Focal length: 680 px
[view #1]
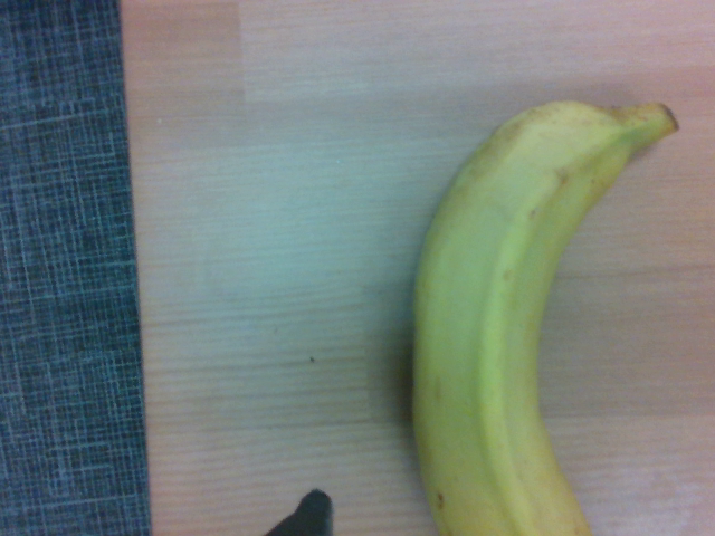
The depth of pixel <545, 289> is 17.5 cm.
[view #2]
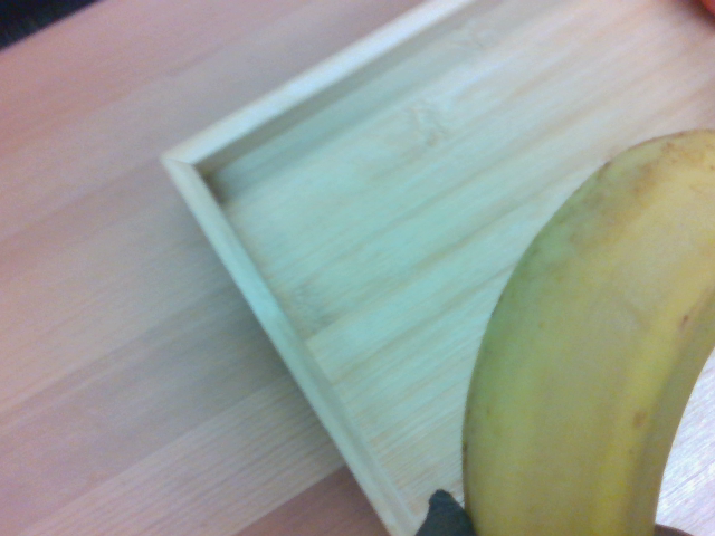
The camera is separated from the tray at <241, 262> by 24.3 cm.
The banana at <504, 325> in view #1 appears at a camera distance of 16.6 cm.
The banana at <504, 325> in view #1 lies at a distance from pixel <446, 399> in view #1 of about 2.4 cm.
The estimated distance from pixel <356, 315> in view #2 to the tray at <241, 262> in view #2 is 5.0 cm.
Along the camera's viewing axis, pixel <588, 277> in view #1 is 19.3 cm out.
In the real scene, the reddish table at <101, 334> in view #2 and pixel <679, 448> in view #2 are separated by 23.1 cm, point to point.
